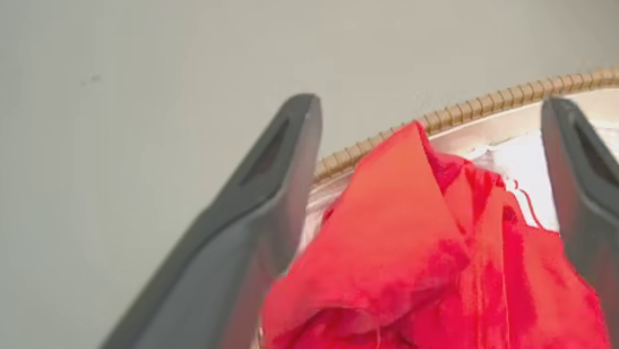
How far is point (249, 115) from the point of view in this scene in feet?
1.371

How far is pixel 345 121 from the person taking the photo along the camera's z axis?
42.1 centimetres

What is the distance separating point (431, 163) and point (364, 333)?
8.1 centimetres

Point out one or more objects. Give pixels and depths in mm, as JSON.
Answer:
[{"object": "red fabric", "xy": [426, 329], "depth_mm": 259}]

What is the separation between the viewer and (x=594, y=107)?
300mm

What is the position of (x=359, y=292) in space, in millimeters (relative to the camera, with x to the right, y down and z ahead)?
(20, 45, 221)

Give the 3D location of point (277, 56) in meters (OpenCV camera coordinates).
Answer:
(-0.023, -0.091, 0.435)

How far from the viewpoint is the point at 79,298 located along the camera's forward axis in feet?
1.225

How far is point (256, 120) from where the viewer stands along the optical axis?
417 mm

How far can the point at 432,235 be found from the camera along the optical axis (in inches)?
8.66

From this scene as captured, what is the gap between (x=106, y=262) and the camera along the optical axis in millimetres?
379

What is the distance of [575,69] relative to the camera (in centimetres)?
45.1
